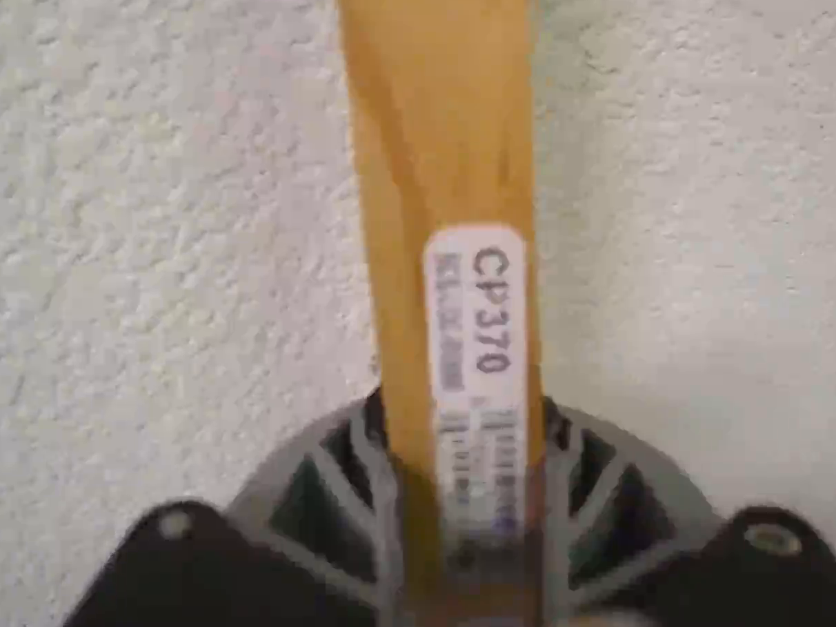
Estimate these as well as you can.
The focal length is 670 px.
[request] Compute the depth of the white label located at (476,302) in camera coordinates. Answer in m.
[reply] 0.077 m
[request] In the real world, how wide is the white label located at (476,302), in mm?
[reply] 11 mm
